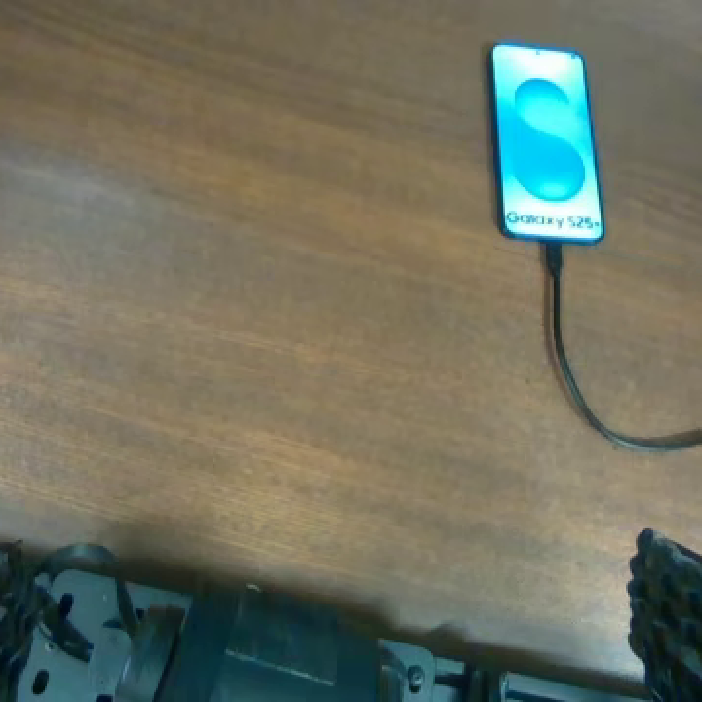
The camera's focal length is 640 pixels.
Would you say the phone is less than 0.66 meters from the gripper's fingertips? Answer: Yes
